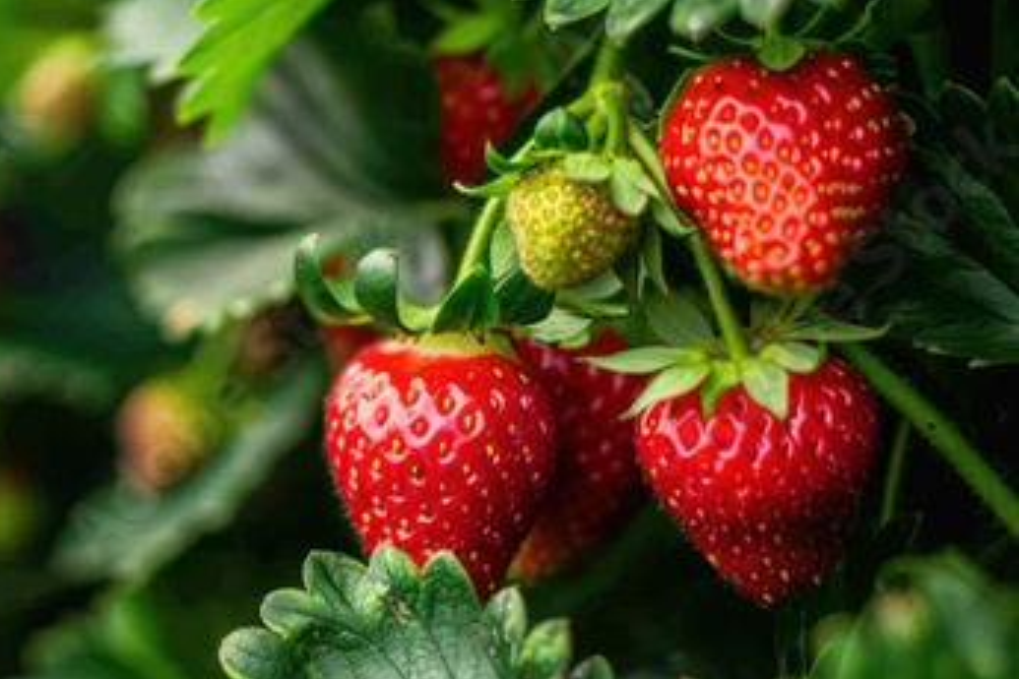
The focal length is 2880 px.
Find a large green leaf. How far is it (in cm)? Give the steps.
Location: (285, 190)
Edge pixels: (134, 273), (432, 110)
Span in the image = sqrt((432 - 134)^2 + (273 - 110)^2) = 340 px
Actual span ≈ 6.2 cm
Depth = focal length * actual span / span in the image = 2880 * 6.2 / 340 = 52.5 cm
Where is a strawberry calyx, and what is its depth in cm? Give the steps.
Location: (725, 361)
Edge pixels: (589, 361), (881, 332)
Span in the image = sqrt((881 - 589)^2 + (361 - 332)^2) = 293 px
Actual span ≈ 3.9 cm
Depth = focal length * actual span / span in the image = 2880 * 3.9 / 293 = 38.3 cm
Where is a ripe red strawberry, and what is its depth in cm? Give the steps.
Location: (441, 450)
Edge pixels: (370, 346), (509, 562)
Span in the image = sqrt((509 - 370)^2 + (562 - 346)^2) = 257 px
Actual span ≈ 3.6 cm
Depth = focal length * actual span / span in the image = 2880 * 3.6 / 257 = 40.3 cm
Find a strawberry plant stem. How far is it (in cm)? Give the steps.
Location: (719, 302)
Edge pixels: (692, 234), (742, 358)
Span in the image = sqrt((742 - 692)^2 + (358 - 234)^2) = 134 px
Actual span ≈ 1.8 cm
Depth = focal length * actual span / span in the image = 2880 * 1.8 / 134 = 38.7 cm
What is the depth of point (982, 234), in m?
0.388
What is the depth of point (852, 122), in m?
0.372
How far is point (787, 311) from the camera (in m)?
0.383
